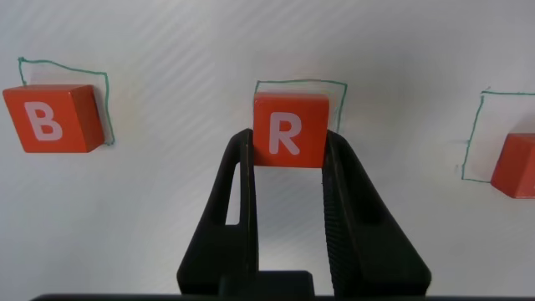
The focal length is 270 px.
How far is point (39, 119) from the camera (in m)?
0.117
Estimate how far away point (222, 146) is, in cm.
13.6
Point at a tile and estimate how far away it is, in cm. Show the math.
Position in the image: (517, 165)
Endpoints: (512, 131), (512, 197)
Span in the image = 197 - 131 = 66 px
Real span ≈ 3.2 cm
Distance from the camera = focal length × real span / span in the image = 270 × 3.2 / 66 = 13.1 cm
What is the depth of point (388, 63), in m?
0.120
